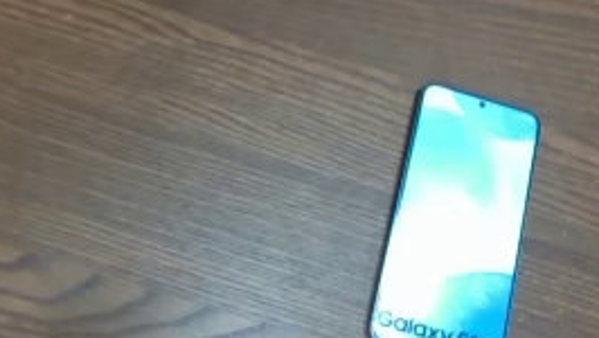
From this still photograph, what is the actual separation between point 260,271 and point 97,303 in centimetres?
8.9

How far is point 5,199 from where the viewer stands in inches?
15.24

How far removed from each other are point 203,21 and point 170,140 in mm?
78

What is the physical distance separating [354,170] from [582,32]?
182 mm

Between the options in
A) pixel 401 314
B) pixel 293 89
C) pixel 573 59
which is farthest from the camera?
pixel 573 59

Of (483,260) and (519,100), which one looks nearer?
(483,260)

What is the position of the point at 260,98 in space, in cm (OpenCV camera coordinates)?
(-2.4, -4.2, 43.1)

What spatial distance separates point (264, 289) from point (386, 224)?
8.0 cm

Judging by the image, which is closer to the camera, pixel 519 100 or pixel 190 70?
pixel 190 70

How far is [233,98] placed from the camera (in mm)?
428

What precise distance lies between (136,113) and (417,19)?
18.6cm

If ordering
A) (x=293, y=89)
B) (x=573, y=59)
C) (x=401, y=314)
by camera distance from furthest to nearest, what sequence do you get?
(x=573, y=59), (x=293, y=89), (x=401, y=314)

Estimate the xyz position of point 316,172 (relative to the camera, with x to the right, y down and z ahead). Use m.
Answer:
(0.009, 0.002, 0.427)

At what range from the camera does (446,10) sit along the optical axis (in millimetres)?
472

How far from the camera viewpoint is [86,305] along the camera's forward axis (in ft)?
1.254

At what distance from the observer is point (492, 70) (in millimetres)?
466

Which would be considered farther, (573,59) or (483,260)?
(573,59)

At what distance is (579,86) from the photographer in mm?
475

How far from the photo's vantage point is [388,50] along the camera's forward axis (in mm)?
456

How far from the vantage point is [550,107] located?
18.42 inches

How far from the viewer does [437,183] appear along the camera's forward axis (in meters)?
0.432

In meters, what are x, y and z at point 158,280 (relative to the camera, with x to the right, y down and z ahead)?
(-0.077, 0.060, 0.393)

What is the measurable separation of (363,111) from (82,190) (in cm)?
17.1
